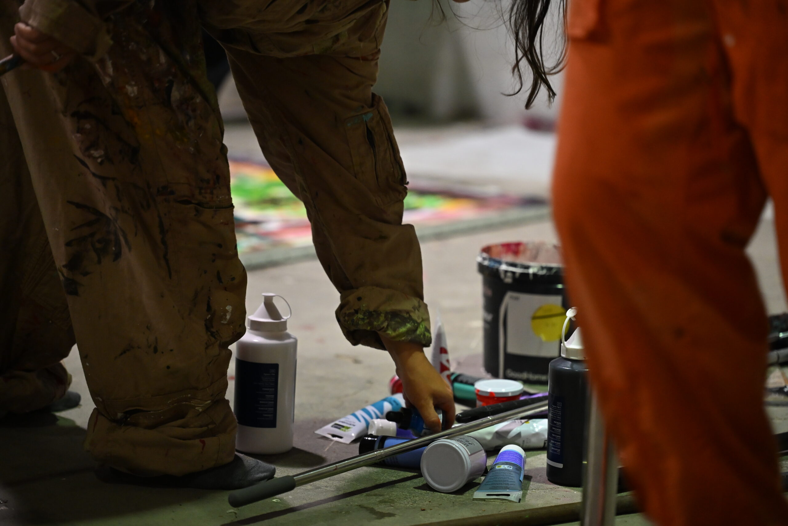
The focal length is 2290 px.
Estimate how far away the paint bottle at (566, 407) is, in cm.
318.5
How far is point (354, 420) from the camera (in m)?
3.438
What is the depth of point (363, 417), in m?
3.438
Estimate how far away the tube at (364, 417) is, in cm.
345.9
